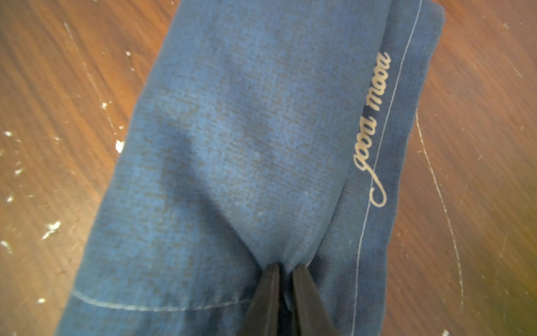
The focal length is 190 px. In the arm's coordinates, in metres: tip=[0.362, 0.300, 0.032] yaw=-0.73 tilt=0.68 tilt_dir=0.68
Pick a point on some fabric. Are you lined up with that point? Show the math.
Fabric: pixel (245, 177)
Spot straight below the gripper: (272, 275)
Error right in the picture: about -0.015 m
Error up in the picture: about 0.042 m
Picture right, in the arm's axes = (cos(yaw), sin(yaw)) = (cos(-0.73), sin(-0.73)) = (0.745, -0.667)
Picture up, in the arm's axes = (-sin(yaw), cos(yaw)) = (0.667, 0.745)
Move = error right * picture right + error up * picture up = -0.015 * (0.745, -0.667) + 0.042 * (0.667, 0.745) = (0.017, 0.041) m
Goal = tip + move = (0.362, 0.300) + (0.017, 0.041) = (0.379, 0.341) m
Distance to move = sqrt(0.017^2 + 0.041^2) = 0.044 m
Lined up (within 0.02 m)? 0.044 >= 0.02, so no
